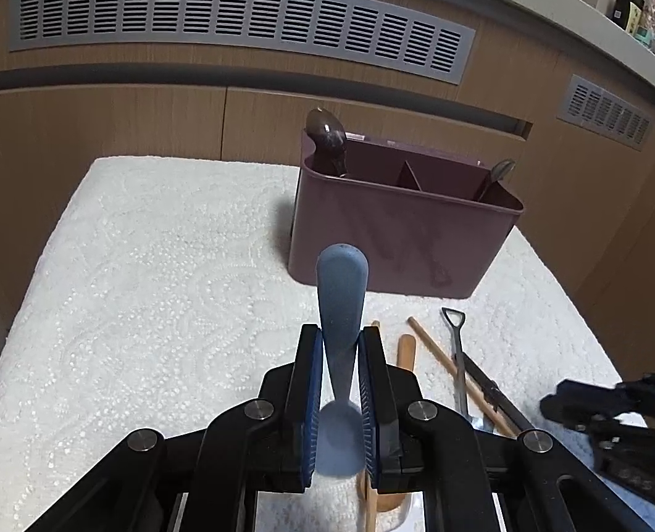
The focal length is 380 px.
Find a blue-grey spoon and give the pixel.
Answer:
(341, 306)

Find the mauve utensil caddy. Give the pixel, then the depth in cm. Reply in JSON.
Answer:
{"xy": [398, 226], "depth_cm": 28.4}

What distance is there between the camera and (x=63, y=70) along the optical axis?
33.7cm

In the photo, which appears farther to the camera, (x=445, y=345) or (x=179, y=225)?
(x=179, y=225)

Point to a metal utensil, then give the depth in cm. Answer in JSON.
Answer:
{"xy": [498, 176], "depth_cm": 32.2}

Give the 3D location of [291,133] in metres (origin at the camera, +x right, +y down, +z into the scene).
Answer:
(-0.046, -0.165, 0.455)

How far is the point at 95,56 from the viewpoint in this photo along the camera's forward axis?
0.333 meters

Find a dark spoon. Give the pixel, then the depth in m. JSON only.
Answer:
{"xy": [330, 145], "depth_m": 0.304}

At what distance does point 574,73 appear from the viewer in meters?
0.436

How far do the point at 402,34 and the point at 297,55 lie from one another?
12.9cm

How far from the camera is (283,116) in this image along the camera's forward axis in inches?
17.26

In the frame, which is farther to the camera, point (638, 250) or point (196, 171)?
point (638, 250)

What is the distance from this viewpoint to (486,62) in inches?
16.42

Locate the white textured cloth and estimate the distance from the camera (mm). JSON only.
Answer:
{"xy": [151, 281], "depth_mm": 286}

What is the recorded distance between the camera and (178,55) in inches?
14.14

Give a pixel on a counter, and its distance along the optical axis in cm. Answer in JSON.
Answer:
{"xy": [604, 32], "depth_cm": 36.4}

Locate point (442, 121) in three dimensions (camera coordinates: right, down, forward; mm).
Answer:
(156, -194, 472)

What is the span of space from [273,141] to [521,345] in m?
0.369

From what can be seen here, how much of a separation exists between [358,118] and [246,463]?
45.1 centimetres

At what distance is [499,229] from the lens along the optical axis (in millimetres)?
293

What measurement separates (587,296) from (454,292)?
0.709m

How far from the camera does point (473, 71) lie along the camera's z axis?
42.5 cm

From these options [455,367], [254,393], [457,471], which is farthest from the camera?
[455,367]
